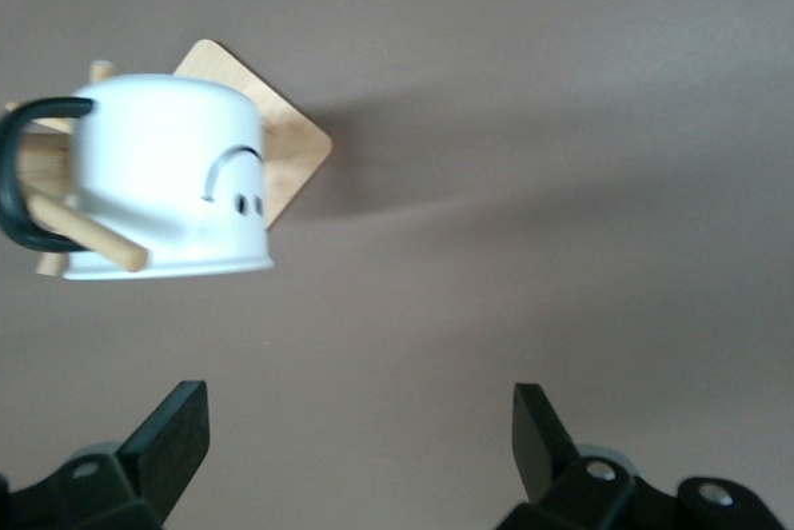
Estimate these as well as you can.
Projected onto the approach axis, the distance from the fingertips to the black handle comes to 39 millimetres.
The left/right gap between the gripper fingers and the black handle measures 138 millimetres left.
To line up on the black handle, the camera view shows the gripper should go up.
